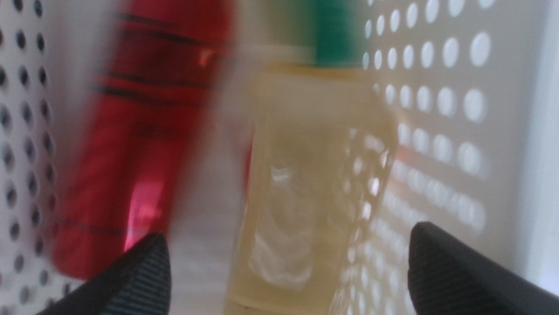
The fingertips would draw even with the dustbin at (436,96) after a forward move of 116 millimeters.
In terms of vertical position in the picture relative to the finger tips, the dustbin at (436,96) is further up.
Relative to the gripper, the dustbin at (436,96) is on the right.
